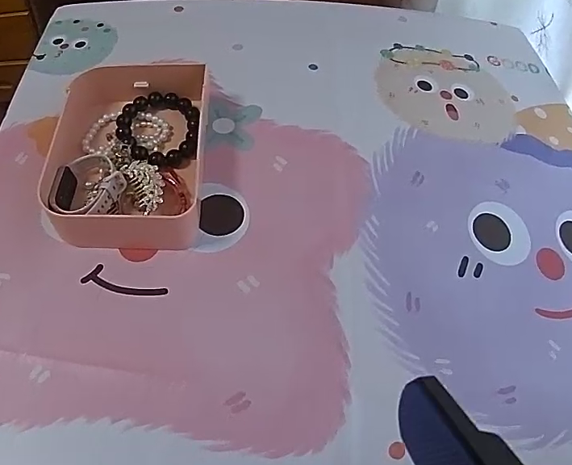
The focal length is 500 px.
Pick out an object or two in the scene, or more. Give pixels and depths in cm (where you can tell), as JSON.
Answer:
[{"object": "black bead bracelet", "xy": [159, 130]}, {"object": "pink rectangular tray", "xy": [117, 231], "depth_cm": 37.3}, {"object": "pearl bracelet", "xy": [98, 134]}, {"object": "cartoon-print table", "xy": [286, 366], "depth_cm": 35.3}, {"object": "white strap", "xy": [77, 190], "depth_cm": 41.5}]

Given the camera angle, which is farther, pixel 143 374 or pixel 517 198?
pixel 517 198

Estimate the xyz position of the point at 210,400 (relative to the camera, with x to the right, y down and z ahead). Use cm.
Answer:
(-5.0, 11.8, 33.3)

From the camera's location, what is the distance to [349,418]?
0.337 meters

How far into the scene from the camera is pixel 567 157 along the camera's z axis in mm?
511

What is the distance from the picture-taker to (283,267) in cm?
39.8

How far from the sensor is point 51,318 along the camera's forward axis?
13.78 inches

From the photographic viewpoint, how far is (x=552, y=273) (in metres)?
0.422

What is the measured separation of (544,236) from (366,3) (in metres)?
0.841

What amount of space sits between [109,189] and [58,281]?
8.8 cm

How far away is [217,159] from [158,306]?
0.155 metres

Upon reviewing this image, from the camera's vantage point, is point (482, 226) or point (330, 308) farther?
point (482, 226)

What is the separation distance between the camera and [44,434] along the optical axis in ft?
0.987

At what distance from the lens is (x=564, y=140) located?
0.527 meters

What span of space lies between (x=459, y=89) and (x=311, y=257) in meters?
0.303

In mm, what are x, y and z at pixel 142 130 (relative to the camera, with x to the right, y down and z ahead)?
(-137, -99, 456)

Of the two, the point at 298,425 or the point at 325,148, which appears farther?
the point at 325,148

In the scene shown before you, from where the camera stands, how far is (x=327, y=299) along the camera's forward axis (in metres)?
0.387
